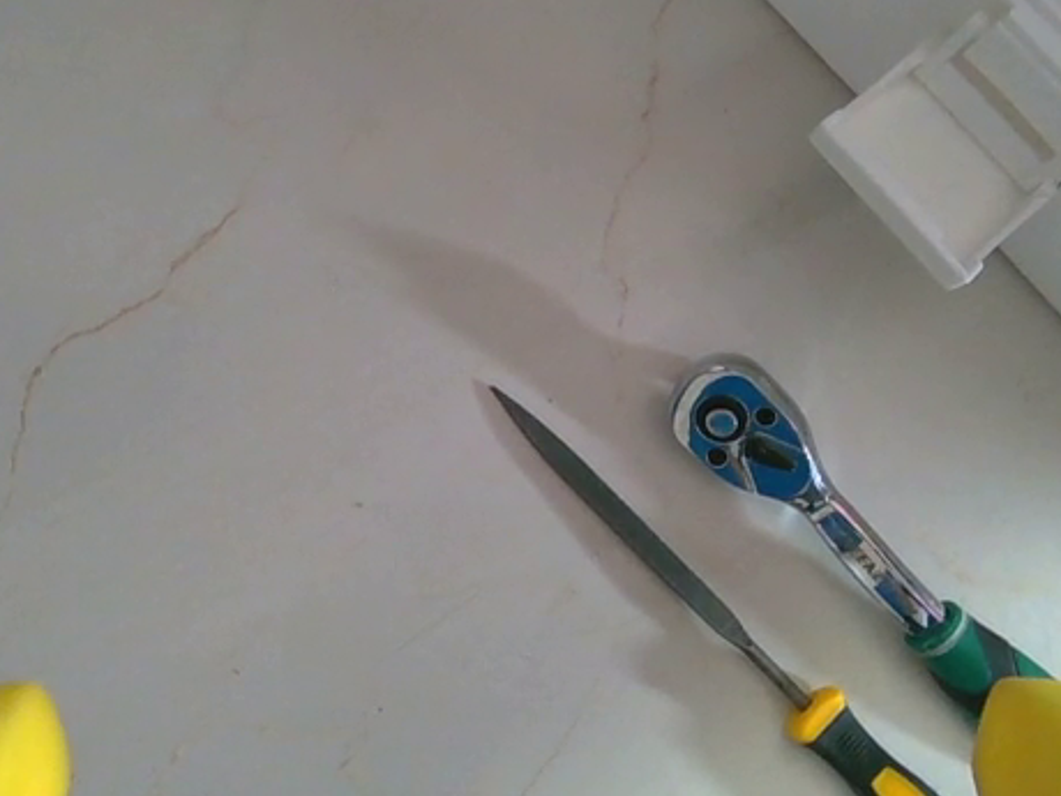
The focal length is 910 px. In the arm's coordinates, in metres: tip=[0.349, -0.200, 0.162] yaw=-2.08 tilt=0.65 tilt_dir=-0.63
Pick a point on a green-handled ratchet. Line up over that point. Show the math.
Green-handled ratchet: pixel (815, 511)
Going straight down, the gripper lands at: (472, 638)
Offset right in the picture ≈ 0.086 m
Offset up in the picture ≈ 0.030 m
Picture right, in the arm's axes = (cos(yaw), sin(yaw)) = (cos(-2.08), sin(-2.08)) = (-0.487, -0.873)
Picture up, in the arm's axes = (-sin(yaw), cos(yaw)) = (0.873, -0.487)
Move = offset right × picture right + offset up × picture up = 0.086 × (-0.487, -0.873) + 0.030 × (0.873, -0.487) = (-0.016, -0.090) m
Target = tip + move = (0.349, -0.200) + (-0.016, -0.090) = (0.333, -0.290) m
Length of the move = √((-0.016)² + (-0.090)²) = 0.091 m
Lined up before the move (within 0.02 m)? 0.091 ≥ 0.02, so no
